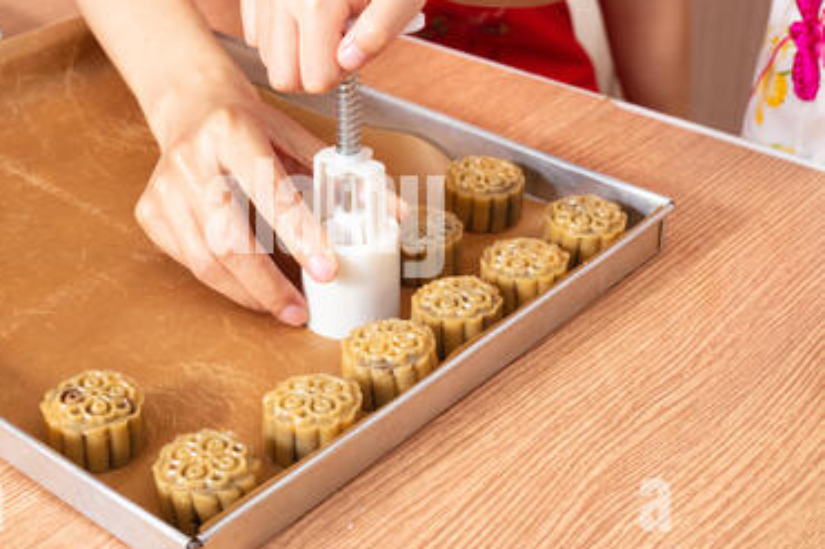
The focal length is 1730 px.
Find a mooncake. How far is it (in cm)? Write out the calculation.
Pixel: (96, 418)
Edges: (41, 403), (143, 432)
Span in the image = √((143 − 41)² + (432 − 403)²) = 106 px
Physical span ≈ 4.3 cm
Distance from the camera = focal length × physical span ÷ span in the image = 1730 × 4.3 ÷ 106 = 70.2 cm
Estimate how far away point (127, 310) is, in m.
0.80
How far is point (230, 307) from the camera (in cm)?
79.9
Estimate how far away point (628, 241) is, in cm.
78.9
